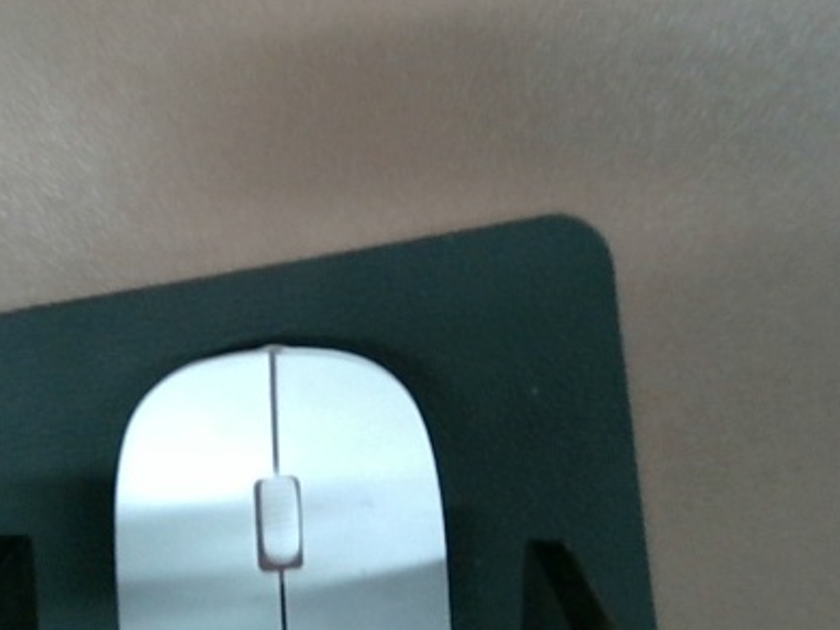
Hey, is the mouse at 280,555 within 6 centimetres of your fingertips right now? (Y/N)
Y
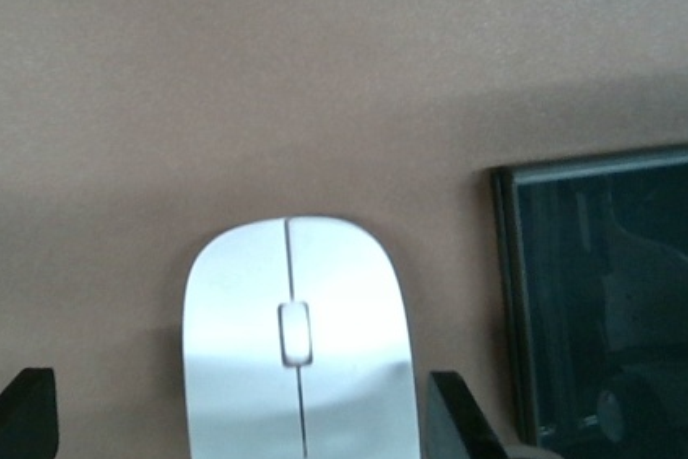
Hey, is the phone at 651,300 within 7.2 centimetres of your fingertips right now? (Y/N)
N
